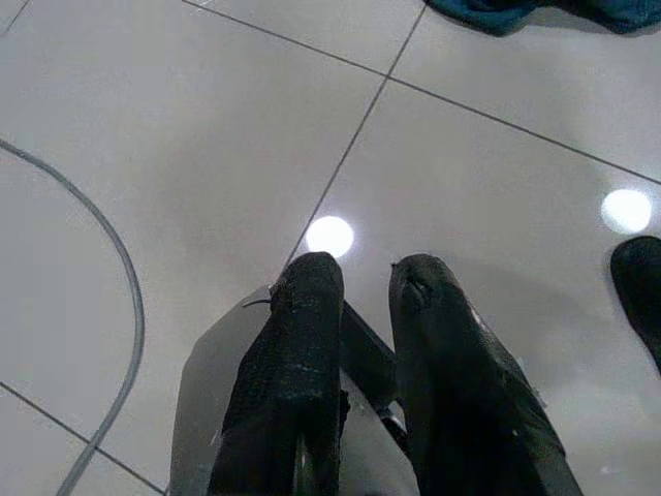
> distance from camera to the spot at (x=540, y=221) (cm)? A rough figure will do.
54 cm
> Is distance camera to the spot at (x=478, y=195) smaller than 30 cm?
no
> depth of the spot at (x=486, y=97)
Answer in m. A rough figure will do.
0.57 m
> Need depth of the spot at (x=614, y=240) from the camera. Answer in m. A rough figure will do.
0.53 m
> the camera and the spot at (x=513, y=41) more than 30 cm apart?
yes
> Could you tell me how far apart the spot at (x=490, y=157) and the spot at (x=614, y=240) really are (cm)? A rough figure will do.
19 cm
